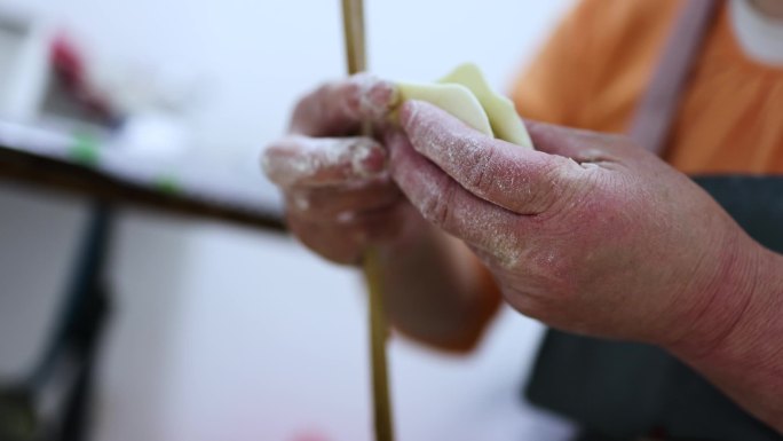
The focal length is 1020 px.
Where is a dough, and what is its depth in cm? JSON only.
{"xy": [472, 103], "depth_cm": 38.4}
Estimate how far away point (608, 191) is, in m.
0.355
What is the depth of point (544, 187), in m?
0.352
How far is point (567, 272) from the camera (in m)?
0.363
